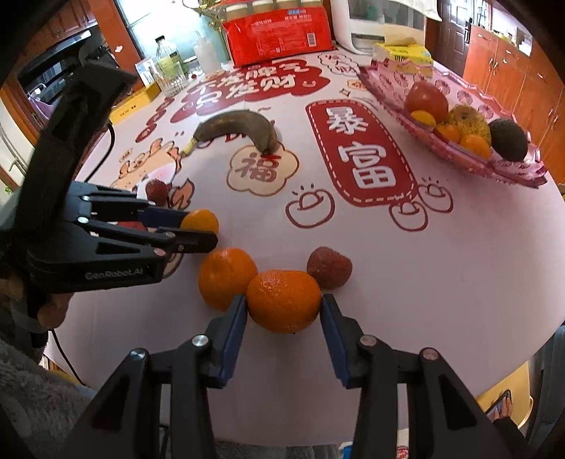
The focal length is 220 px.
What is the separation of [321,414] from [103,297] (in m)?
0.259

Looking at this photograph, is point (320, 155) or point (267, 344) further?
point (320, 155)

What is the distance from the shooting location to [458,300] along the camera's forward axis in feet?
0.426

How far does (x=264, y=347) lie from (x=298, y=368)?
1.14 inches

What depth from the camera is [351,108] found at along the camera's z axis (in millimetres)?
259

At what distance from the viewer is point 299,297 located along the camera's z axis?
0.106m

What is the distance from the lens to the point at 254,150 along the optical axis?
240 mm

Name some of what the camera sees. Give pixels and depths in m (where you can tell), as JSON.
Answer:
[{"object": "tablecloth", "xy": [441, 282], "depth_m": 0.140}, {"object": "mandarin", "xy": [283, 300], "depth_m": 0.105}, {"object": "window", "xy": [169, 21]}, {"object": "pink plate", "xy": [459, 155], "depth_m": 0.119}]

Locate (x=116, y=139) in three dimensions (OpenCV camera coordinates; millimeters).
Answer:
(-441, -273, 394)

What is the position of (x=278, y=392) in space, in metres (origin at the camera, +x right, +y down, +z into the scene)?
(-0.003, 0.106, 0.127)

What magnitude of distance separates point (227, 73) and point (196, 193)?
445 millimetres

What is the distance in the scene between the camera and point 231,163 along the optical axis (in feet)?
0.777

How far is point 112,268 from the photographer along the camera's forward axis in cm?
8.0

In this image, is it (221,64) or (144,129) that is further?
(221,64)

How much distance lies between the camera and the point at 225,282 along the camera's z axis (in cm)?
13.1

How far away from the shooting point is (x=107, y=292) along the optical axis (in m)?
0.189

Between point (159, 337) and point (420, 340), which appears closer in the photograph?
point (420, 340)

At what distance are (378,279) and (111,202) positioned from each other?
21.8 centimetres
